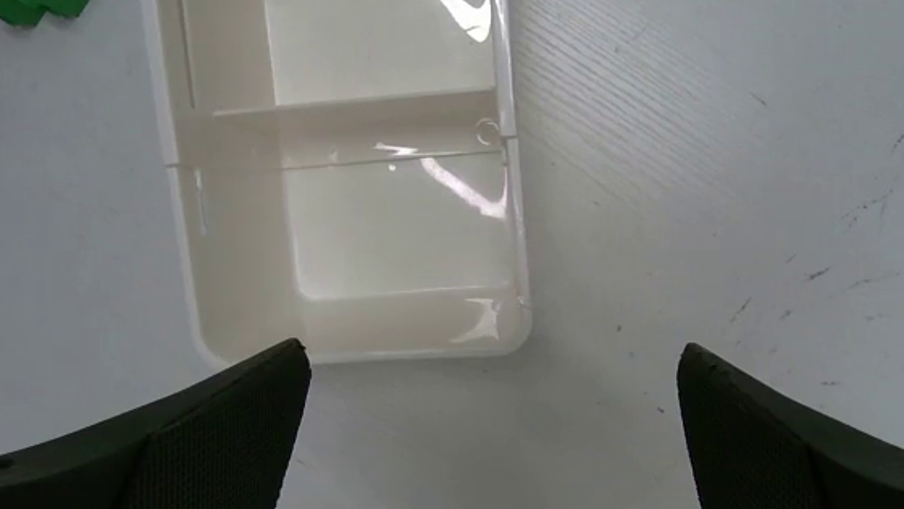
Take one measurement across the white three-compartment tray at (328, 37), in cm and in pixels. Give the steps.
Physical size ≈ 14.1 cm
Edges: (163, 131), (513, 107)
Apparent size = sqrt((513 - 163)^2 + (131 - 107)^2) = 351 px
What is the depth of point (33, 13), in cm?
33.5
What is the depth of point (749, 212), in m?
0.336
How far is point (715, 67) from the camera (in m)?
0.327
